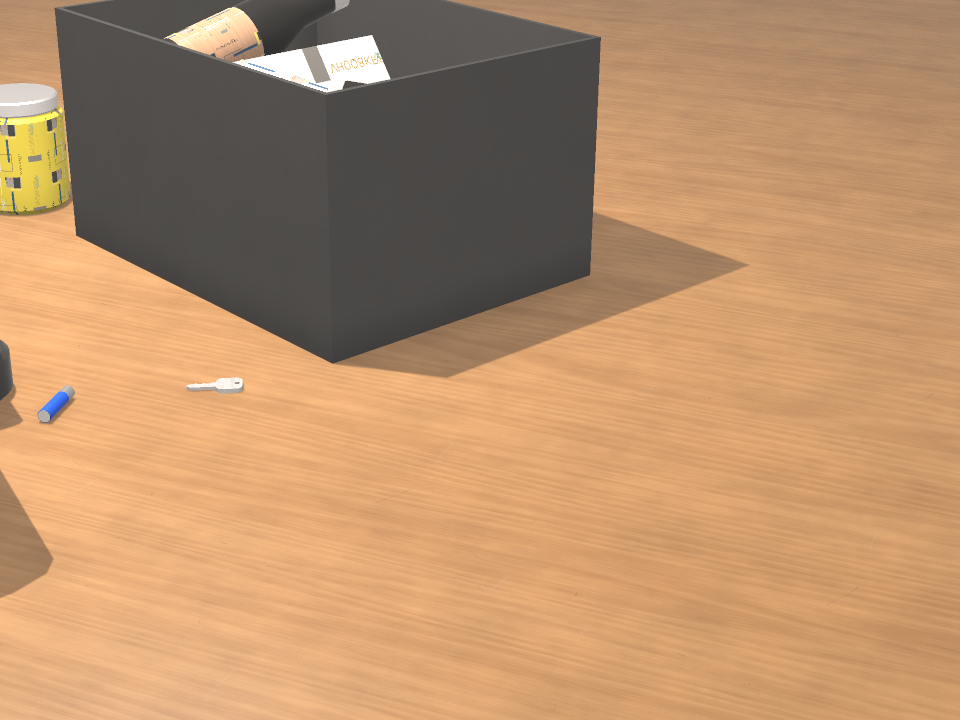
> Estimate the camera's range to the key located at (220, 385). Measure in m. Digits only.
1.23
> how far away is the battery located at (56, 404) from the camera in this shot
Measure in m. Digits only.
1.19
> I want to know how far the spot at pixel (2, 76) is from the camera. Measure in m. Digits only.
2.10
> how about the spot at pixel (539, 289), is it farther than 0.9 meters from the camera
yes
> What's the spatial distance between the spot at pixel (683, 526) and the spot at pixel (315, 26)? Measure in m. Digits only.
0.82
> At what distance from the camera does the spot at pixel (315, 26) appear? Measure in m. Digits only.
1.66
